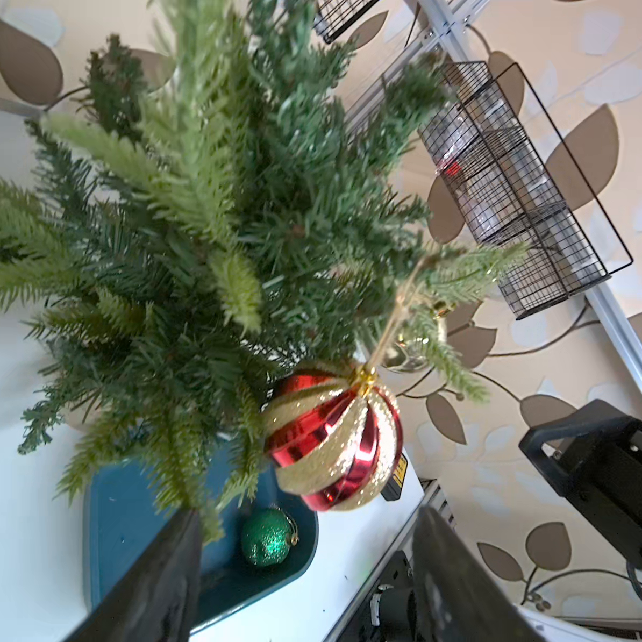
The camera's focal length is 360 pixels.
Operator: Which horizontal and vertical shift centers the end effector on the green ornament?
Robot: Needs 4.4 centimeters left and 28.5 centimeters down to point at the green ornament.
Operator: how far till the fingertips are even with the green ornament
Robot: Looks like 19.6 centimeters.
